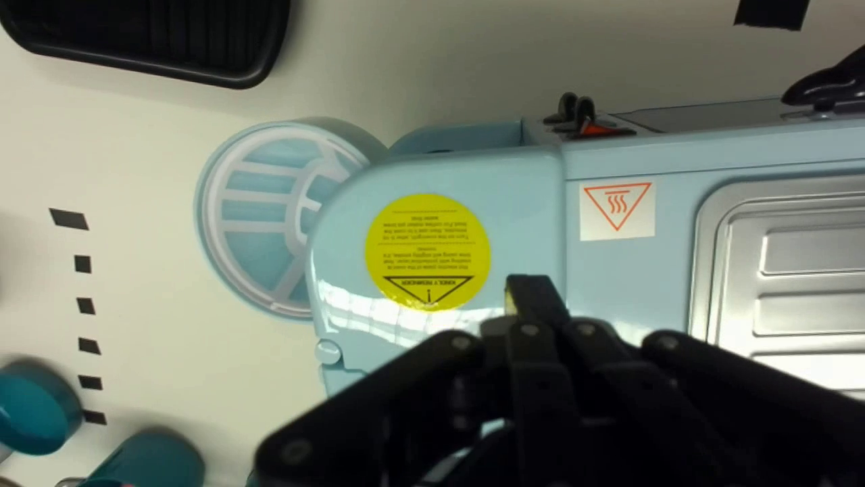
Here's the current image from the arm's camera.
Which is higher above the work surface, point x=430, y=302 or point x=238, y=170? Point x=430, y=302.
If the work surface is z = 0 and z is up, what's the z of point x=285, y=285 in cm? 18.2 cm.
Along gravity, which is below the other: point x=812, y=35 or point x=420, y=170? Point x=812, y=35.
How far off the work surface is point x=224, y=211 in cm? 18.7 cm.
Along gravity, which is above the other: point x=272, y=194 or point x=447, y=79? Point x=272, y=194.
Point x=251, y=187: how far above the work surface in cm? 17.6 cm.
